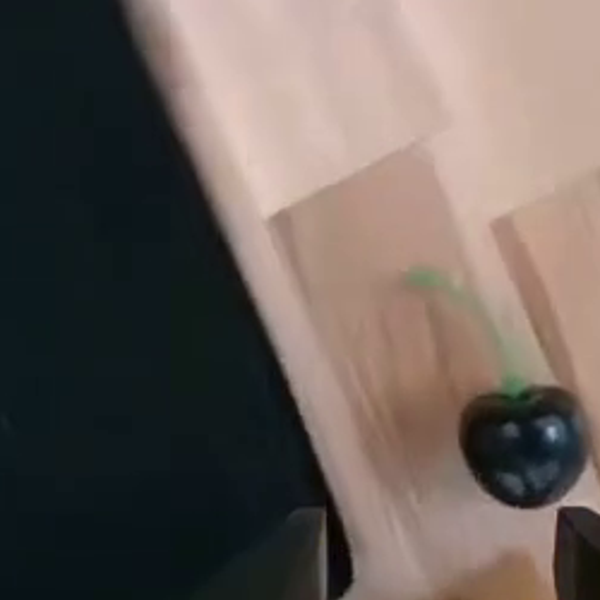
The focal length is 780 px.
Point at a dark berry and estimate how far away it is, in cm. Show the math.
Position in the image: (522, 445)
Endpoints: (467, 458), (588, 436)
Span in the image = √((588 - 467)² + (458 - 436)²) = 123 px
Physical span ≈ 2.4 cm
Depth = focal length × physical span / span in the image = 780 × 2.4 / 123 = 15.2 cm
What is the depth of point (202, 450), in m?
0.168
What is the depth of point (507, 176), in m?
0.159
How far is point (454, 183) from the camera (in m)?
0.161
